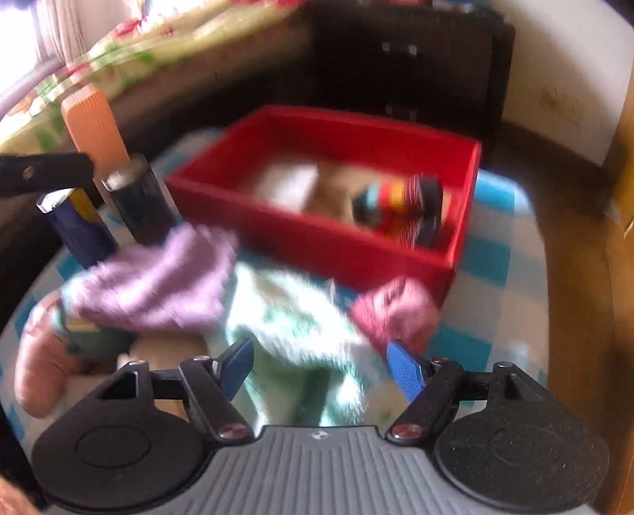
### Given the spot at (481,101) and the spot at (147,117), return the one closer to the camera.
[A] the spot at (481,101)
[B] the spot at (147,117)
[B]

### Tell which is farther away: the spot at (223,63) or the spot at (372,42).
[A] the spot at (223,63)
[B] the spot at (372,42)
[B]

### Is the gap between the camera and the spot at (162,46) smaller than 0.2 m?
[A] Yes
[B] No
[B]

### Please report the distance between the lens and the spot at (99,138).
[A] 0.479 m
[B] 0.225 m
[B]

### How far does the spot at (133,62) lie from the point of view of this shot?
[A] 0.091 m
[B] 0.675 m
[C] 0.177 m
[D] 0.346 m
[D]

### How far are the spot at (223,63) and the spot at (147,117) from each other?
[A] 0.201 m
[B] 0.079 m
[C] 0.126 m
[A]

